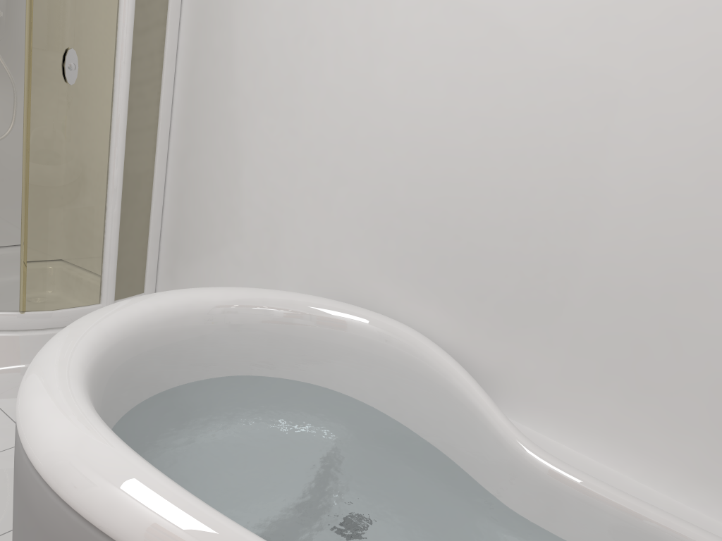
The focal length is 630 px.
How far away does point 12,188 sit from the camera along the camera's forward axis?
2.76 meters

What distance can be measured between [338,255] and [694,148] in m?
0.99

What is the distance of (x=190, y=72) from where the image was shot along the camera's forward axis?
219 centimetres

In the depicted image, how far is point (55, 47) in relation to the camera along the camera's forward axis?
1.88m

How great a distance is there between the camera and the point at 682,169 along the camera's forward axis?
1.31 metres

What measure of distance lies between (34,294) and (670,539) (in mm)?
1955

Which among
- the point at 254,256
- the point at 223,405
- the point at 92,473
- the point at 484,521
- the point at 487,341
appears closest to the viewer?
the point at 92,473

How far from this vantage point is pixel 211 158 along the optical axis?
218 centimetres

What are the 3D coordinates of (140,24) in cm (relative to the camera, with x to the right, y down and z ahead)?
(-72, -81, 205)

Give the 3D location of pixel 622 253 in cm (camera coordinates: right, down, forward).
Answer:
(59, -4, 140)

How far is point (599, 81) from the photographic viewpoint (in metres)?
1.38

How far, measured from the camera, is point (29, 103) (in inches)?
74.3

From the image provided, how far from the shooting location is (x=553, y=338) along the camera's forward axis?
1.52 metres

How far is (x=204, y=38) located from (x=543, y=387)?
1570 mm

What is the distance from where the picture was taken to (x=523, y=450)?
4.39ft

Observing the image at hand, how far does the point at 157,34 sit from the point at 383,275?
115 centimetres

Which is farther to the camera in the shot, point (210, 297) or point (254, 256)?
point (254, 256)

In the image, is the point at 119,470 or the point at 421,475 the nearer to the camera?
the point at 119,470

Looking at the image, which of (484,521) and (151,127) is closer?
(484,521)

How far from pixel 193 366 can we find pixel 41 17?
114 cm

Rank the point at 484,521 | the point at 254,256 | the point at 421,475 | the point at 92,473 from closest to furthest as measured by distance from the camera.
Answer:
1. the point at 92,473
2. the point at 484,521
3. the point at 421,475
4. the point at 254,256

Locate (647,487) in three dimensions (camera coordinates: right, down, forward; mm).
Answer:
(655, 497, 1429)

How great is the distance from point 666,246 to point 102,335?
122 cm
